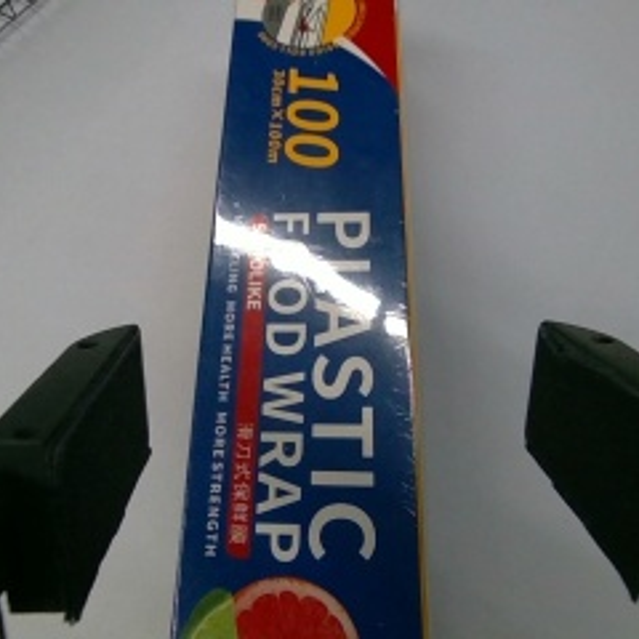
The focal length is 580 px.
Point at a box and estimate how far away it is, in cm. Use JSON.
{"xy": [299, 539], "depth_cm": 12.1}
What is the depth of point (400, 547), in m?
0.12
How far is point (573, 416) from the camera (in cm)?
8.7
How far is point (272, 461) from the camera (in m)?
0.13
